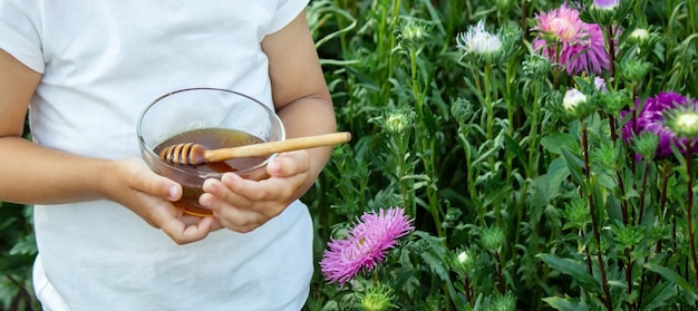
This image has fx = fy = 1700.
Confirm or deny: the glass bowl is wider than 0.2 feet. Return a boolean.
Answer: true
